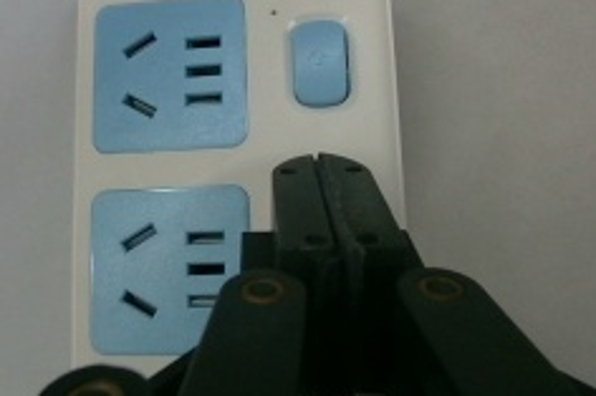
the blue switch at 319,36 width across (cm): 1
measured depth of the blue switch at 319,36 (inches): 5
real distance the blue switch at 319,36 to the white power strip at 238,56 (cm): 2
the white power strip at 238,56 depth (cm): 12
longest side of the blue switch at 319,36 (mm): 19
